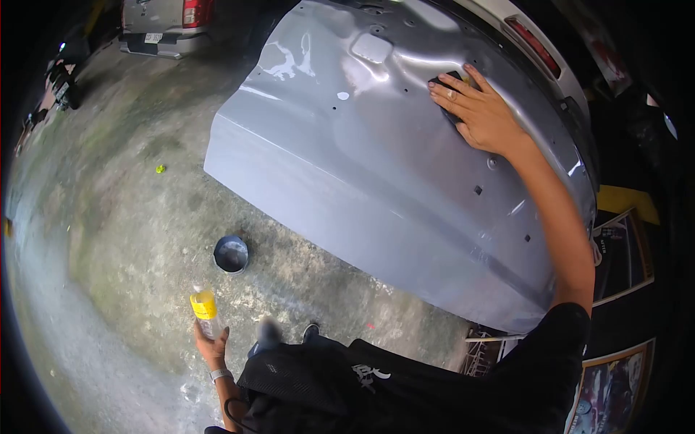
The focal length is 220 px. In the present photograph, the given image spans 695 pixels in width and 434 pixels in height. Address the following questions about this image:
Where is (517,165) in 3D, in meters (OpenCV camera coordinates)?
(0.253, -0.095, 0.251)

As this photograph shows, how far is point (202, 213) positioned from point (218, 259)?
436mm

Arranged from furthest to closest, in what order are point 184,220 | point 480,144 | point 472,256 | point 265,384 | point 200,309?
point 184,220 > point 200,309 > point 472,256 > point 480,144 > point 265,384

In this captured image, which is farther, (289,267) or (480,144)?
(289,267)

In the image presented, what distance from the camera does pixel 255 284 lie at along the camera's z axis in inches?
54.38

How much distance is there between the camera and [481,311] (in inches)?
19.09

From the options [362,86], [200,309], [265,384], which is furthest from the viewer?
[200,309]

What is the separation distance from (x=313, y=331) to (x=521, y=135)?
58.50 inches

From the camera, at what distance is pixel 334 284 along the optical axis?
158.2 cm

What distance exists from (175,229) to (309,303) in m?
1.11

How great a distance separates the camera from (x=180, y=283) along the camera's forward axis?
1158mm

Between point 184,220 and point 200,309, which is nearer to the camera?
point 200,309

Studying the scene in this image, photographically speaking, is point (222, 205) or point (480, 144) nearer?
point (480, 144)

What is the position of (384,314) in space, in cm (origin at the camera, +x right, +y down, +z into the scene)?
(29.3, 67.4, 165.8)

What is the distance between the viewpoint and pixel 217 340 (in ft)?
1.59

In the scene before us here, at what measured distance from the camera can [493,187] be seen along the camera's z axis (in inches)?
15.07

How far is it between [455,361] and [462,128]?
2241 mm

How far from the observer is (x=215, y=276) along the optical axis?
4.216ft

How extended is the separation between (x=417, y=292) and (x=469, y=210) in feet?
0.69

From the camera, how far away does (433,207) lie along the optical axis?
1.259ft

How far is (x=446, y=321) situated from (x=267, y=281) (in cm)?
160.2

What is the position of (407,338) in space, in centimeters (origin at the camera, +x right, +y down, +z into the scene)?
(50.1, 91.0, 166.2)

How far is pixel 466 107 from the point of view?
11.27 inches
